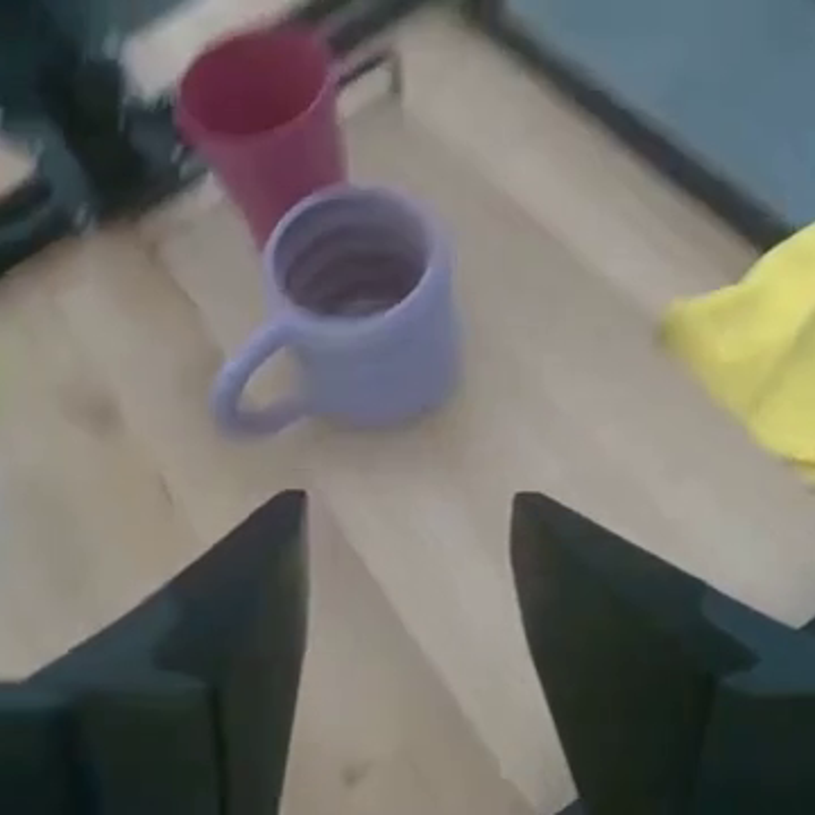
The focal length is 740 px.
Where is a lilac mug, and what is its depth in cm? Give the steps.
Location: (354, 256)
Edge pixels: (324, 191), (337, 422)
Size in pixels = √((337 - 324)² + (422 - 191)²) = 231 px
True size ≈ 11.3 cm
Distance from the camera = focal length × true size / size in pixels = 740 × 11.3 / 231 = 36.2 cm
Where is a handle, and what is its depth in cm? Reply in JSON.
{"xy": [263, 419], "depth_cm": 36.7}
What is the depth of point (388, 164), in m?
0.499
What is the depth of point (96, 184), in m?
0.679
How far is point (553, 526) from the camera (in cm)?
9.3
